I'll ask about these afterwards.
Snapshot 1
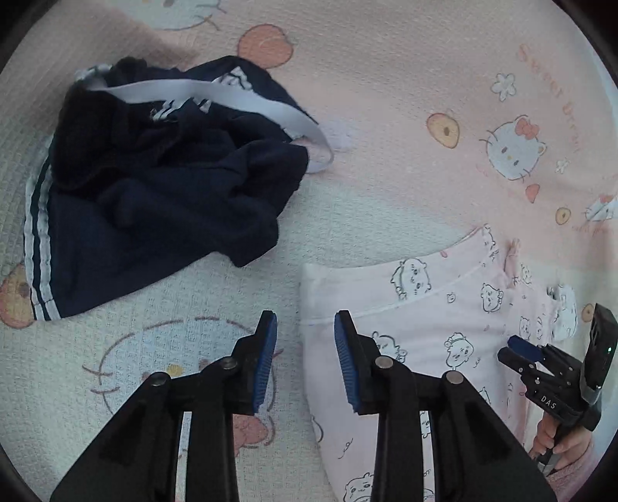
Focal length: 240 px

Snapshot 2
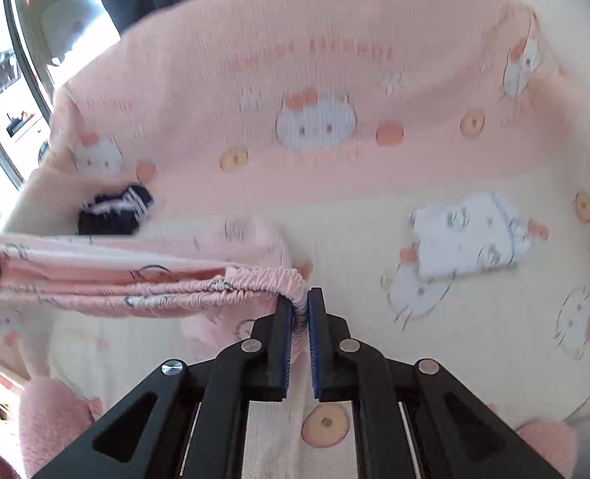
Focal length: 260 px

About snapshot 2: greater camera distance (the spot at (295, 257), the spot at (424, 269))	The spot at (295, 257)
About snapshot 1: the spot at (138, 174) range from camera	0.115 m
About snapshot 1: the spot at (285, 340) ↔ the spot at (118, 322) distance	0.111 m
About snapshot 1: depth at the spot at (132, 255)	0.117 m
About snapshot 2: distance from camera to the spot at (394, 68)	0.362 m
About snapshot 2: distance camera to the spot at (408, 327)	0.282 m
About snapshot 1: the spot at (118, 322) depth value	0.112 m
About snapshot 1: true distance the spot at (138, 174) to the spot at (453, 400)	0.190 m
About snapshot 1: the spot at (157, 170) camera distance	0.116 m
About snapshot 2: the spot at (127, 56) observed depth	0.345 m
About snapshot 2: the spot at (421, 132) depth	0.437 m
